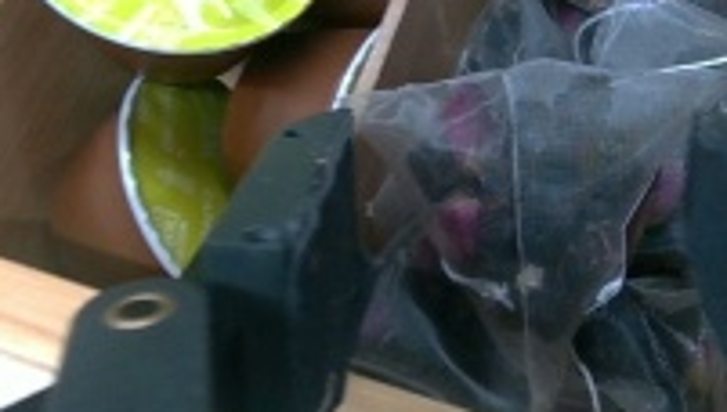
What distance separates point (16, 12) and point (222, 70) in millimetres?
39

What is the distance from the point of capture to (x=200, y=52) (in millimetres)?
128

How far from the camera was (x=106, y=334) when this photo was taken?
0.215 ft

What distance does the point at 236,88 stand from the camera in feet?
0.507

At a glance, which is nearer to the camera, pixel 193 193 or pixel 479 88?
pixel 479 88

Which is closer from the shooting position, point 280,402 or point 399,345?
point 280,402

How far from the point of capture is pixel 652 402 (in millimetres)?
124

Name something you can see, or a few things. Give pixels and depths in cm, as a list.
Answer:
- tea bag (540, 211): 11.2 cm

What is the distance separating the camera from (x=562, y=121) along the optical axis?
0.110 metres

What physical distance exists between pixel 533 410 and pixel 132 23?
0.087 metres

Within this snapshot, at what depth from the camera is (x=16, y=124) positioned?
0.155 meters

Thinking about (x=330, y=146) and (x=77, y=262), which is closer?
(x=330, y=146)

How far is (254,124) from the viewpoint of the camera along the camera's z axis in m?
0.151

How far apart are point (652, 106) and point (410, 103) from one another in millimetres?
37

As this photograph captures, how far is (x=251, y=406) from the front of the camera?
7.5cm

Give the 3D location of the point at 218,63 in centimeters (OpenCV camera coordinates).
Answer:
(-2.4, -2.5, 13.6)

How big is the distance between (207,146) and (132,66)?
2.5 cm

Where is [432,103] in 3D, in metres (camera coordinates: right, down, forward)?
(0.010, -0.015, 0.114)
